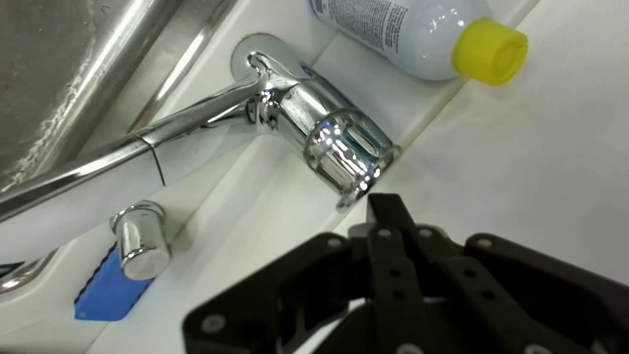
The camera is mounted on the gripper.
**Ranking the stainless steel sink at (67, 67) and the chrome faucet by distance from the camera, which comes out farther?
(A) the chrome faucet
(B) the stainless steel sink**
B

